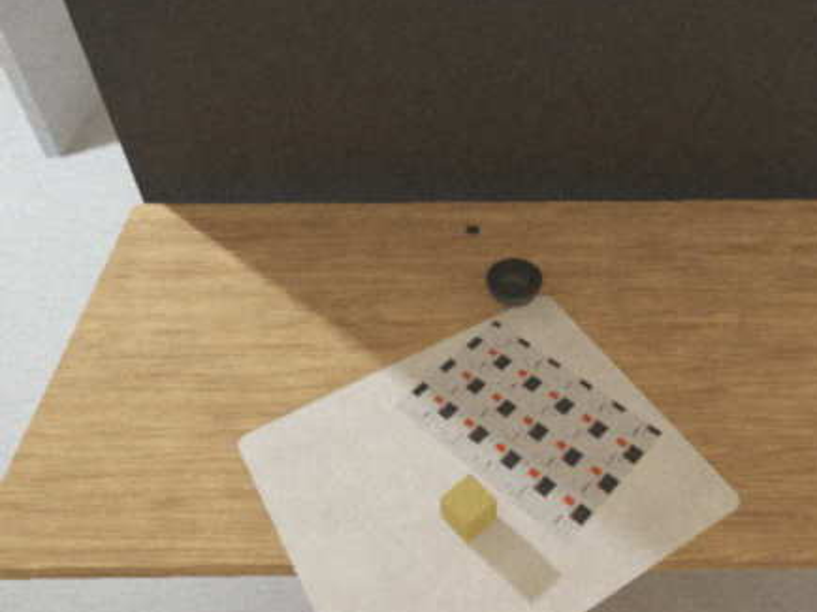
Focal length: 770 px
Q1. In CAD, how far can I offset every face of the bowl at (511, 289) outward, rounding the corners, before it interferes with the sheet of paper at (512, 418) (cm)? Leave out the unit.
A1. 2.5

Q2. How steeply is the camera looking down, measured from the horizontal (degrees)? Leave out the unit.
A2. 47

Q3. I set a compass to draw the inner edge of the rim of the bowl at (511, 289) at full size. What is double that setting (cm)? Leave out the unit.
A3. 8.3

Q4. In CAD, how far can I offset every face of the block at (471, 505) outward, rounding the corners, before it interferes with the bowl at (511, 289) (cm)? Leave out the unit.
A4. 29.8

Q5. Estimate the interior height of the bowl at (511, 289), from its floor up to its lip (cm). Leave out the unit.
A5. 3.6

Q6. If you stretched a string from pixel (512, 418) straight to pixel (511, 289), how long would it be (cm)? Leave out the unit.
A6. 23.7

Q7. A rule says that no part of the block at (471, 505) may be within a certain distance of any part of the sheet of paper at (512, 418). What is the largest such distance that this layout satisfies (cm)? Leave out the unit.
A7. 2.6

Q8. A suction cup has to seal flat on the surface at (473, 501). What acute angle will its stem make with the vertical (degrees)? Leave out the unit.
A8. 1

